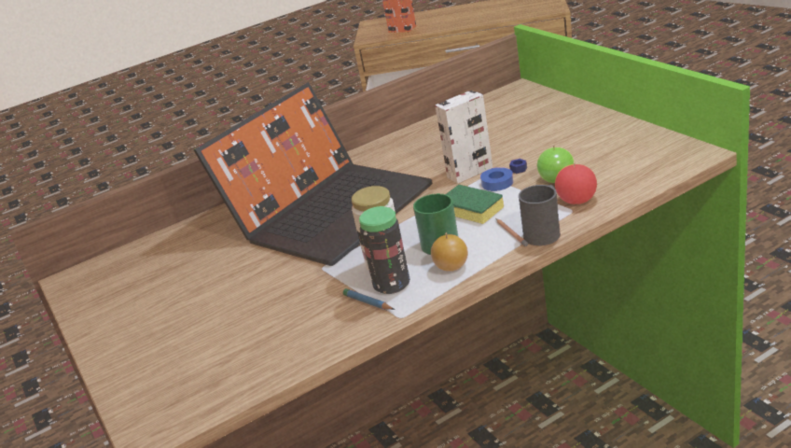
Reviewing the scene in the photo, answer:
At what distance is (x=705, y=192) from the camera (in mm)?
1778

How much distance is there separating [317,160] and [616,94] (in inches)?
26.54

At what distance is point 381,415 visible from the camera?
92.72 inches

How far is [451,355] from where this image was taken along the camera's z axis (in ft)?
7.913

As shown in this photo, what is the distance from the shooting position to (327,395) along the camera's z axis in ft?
7.317

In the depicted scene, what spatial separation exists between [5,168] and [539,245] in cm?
375.2

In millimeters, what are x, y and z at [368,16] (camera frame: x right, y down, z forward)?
(-175, -1367, 5650)

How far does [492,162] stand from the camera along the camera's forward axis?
5.852 ft

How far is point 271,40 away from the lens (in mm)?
5571

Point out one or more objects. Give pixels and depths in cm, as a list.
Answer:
- laptop (296, 179): 178.6 cm
- nut (518, 165): 174.2 cm

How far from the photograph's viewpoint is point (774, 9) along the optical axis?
14.588 feet

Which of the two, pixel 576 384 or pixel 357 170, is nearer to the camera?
pixel 357 170

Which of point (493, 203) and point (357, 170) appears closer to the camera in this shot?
point (493, 203)

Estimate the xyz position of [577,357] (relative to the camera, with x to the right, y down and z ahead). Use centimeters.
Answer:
(51.4, 37.5, 241.8)

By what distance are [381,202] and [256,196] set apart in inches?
14.57

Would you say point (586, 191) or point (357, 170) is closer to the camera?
point (586, 191)

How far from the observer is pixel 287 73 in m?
4.959

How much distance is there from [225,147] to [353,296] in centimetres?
44.3
